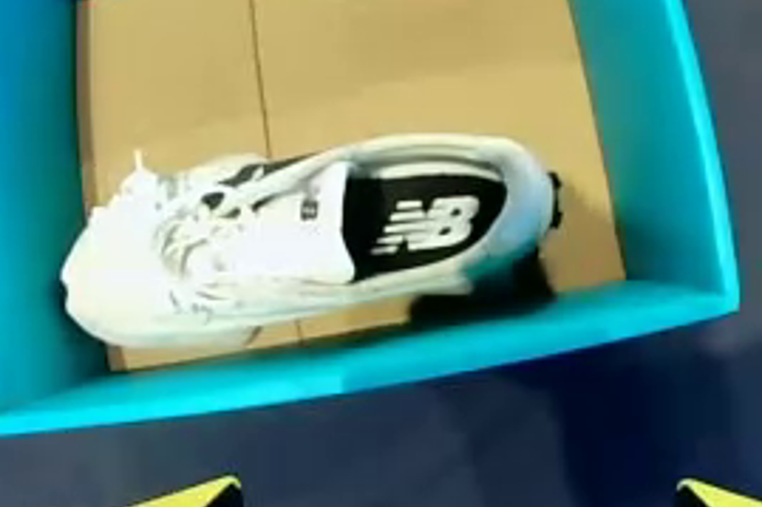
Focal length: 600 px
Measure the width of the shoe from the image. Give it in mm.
Best guess: 70 mm.
